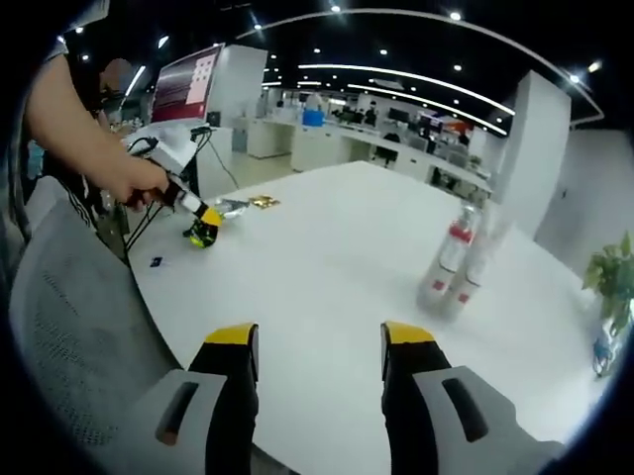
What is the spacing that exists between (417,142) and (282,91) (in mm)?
3687

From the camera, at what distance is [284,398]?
0.160 m

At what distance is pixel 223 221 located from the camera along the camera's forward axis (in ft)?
1.347

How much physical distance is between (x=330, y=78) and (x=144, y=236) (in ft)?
20.617

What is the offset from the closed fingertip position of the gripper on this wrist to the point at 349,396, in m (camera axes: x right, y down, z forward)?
(0.020, 0.115, 0.041)

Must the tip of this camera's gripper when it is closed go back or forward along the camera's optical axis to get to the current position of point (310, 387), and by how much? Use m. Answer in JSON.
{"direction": "forward", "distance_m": 0.047}

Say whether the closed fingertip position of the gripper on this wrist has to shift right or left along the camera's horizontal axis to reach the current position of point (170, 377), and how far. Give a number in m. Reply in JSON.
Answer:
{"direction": "left", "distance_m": 0.065}

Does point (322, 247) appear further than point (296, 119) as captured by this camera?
No

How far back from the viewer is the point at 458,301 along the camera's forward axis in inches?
9.51

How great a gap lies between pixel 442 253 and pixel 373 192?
463 millimetres

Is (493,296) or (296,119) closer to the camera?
(493,296)

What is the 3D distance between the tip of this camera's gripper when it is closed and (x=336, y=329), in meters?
0.133

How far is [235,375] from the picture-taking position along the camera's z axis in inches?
2.37

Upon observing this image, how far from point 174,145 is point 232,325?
0.267 metres

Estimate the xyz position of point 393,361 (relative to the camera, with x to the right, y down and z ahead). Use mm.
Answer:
(30, 51, 68)

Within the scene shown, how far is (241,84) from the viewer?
3.462 m

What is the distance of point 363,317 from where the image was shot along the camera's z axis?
26.4 cm

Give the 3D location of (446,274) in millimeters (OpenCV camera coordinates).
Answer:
(175, 56, 247)

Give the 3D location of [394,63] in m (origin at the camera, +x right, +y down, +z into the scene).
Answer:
(1.760, -3.961, 3.443)

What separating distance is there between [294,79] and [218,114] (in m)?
2.453

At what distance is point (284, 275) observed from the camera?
312 mm

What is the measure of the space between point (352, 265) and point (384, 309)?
100 millimetres

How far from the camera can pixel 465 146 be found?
113.81 inches

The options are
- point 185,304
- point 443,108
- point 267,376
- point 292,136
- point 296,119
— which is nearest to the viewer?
point 267,376

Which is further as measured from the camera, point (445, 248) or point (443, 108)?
point (443, 108)

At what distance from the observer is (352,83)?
4.758 m

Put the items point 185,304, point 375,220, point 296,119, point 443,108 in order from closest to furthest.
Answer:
point 185,304
point 375,220
point 296,119
point 443,108
